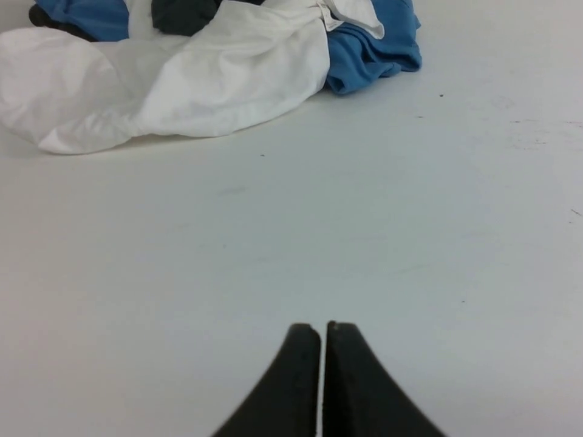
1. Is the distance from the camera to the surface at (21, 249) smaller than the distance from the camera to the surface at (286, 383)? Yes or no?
No
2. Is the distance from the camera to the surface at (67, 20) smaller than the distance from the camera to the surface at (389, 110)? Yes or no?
No
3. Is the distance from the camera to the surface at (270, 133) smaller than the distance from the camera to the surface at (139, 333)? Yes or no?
No
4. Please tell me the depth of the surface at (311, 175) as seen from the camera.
The scene depth at the surface at (311, 175) is 39.4 cm.
